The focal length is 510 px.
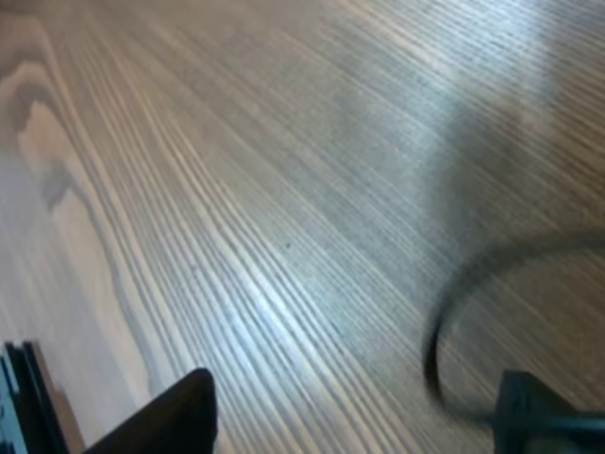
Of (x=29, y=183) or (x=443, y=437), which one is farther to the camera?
(x=29, y=183)

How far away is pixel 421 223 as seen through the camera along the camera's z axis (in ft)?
0.732

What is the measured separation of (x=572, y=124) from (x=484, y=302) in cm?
7.8

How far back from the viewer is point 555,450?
0.069 metres

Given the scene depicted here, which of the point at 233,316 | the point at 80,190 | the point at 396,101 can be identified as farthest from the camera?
the point at 80,190

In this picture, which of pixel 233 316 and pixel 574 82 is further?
pixel 233 316

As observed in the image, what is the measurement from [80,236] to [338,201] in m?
0.253

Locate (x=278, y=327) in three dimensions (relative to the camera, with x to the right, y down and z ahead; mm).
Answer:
(-11, 52, 271)

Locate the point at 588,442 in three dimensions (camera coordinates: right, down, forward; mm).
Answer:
(37, 28, 63)

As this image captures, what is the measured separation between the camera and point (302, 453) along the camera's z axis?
251 mm

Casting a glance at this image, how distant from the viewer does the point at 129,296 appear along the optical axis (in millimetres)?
366

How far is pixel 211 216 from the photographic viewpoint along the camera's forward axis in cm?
31.9

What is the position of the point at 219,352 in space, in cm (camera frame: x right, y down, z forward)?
(-4.6, 7.1, 29.9)

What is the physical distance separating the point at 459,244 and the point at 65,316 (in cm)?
33.0

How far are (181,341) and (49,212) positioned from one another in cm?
21.4

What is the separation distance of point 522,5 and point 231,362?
0.231 meters

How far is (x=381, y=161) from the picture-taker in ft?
0.793

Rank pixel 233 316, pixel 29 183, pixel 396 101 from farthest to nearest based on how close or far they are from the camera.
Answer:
pixel 29 183
pixel 233 316
pixel 396 101

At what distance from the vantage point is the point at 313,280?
26.0 centimetres

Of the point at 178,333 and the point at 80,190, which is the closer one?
the point at 178,333

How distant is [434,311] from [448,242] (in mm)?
30

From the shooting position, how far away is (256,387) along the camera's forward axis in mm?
276

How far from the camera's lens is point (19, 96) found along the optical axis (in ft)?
1.777
